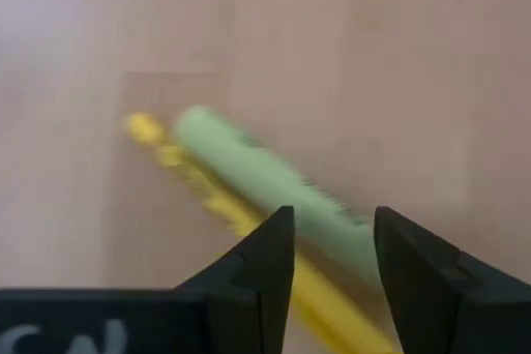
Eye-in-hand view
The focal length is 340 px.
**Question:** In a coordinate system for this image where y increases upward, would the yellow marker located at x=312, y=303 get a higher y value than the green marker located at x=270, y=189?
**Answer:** No

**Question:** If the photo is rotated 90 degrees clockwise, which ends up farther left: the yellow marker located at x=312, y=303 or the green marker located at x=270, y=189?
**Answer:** The yellow marker

